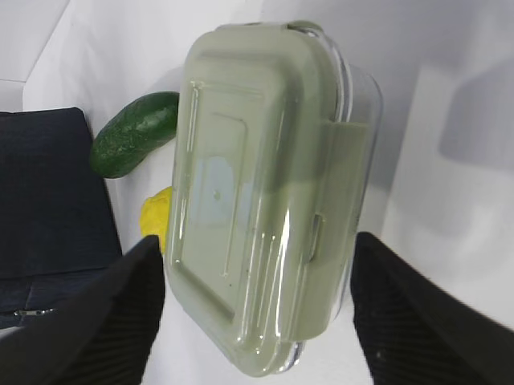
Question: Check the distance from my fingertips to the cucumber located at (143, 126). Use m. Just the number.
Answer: 0.203

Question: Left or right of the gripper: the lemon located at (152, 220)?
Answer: left

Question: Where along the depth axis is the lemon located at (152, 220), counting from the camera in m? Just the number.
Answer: 0.261

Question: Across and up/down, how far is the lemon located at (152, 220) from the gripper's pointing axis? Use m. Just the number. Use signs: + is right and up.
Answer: [-0.065, -0.061]

